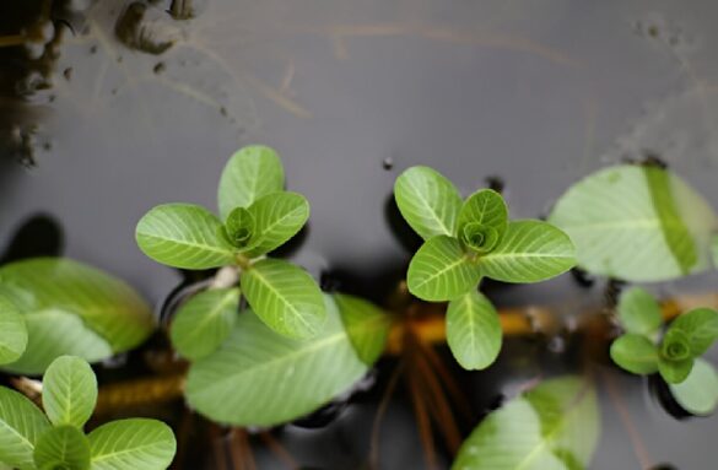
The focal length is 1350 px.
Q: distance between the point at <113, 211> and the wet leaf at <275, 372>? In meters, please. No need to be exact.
0.07m
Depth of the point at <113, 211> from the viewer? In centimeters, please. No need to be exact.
38cm
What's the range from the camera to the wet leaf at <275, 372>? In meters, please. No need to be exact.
0.36m
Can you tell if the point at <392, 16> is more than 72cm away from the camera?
no
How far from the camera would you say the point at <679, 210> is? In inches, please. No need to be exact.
15in
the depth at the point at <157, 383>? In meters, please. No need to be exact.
0.37m
